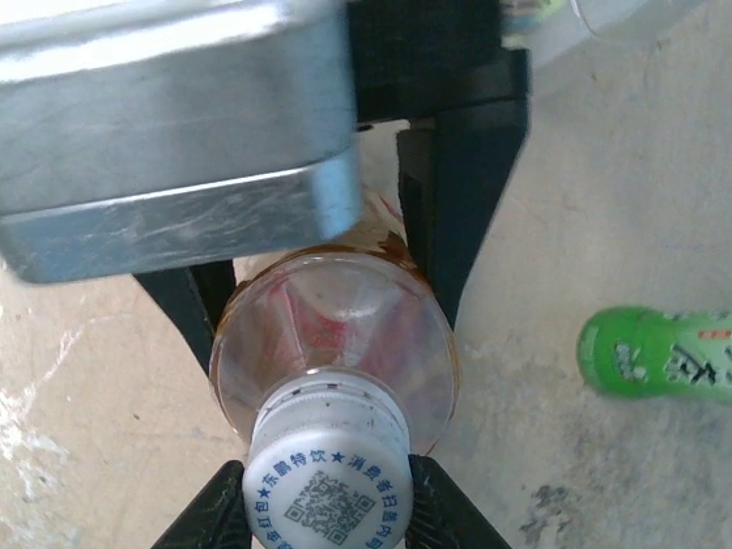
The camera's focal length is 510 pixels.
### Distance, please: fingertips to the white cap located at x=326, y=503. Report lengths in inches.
0.5 inches

